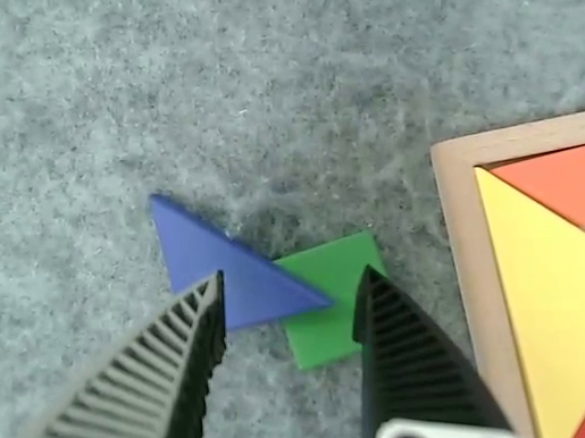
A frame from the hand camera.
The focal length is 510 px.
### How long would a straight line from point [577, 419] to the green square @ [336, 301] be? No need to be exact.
That's roughly 3 in.

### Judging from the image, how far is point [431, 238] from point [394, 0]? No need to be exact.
My estimate is 3 in.

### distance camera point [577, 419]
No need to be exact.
Its depth is about 6 in.

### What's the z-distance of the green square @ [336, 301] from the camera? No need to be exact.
Depth: 6 in.

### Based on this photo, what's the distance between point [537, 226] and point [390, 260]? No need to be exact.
2 in

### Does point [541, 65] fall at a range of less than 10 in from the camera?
Yes

